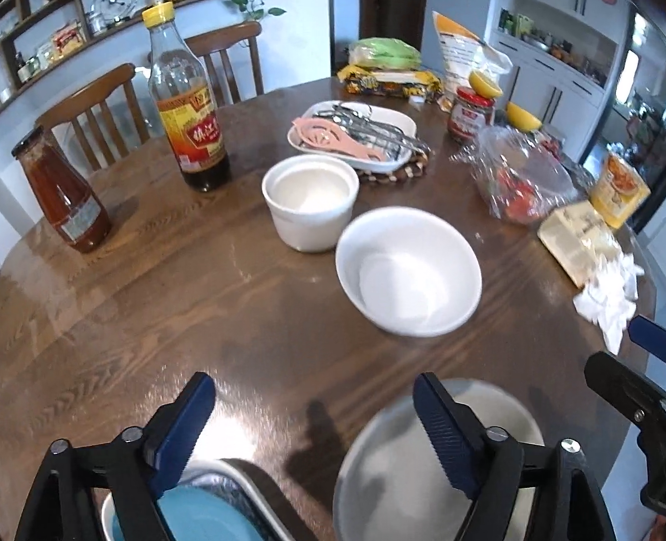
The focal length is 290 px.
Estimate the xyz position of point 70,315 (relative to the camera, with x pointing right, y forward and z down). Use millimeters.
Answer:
(-305, 230, 44)

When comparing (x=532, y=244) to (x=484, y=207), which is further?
(x=484, y=207)

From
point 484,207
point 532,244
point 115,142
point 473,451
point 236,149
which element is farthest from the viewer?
point 115,142

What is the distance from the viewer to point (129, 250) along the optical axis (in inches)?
11.07

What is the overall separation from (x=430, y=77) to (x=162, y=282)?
23.96 inches

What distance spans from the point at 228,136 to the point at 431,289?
15.19 inches

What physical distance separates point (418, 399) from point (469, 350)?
0.145 metres

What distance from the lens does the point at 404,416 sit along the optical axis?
0.139 m

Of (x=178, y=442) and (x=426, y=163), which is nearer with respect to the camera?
(x=178, y=442)

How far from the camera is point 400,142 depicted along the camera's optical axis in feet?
1.055

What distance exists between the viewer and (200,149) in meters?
0.279

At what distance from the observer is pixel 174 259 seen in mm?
273

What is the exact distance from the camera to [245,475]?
0.476 feet

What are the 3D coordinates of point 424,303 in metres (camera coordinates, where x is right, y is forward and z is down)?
(0.081, 0.246, 0.028)

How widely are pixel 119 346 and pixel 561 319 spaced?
45.9 cm

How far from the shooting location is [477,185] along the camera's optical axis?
325 millimetres

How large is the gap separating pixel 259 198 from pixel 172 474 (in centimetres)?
30.3

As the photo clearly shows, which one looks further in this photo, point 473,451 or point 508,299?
point 508,299

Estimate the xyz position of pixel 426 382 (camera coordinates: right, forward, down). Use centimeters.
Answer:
(3.6, 10.1, 4.2)

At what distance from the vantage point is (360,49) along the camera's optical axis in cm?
47.1

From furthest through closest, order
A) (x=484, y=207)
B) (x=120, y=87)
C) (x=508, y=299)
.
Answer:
(x=120, y=87), (x=484, y=207), (x=508, y=299)

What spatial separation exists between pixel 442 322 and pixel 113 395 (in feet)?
0.964

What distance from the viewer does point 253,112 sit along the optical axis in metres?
0.465
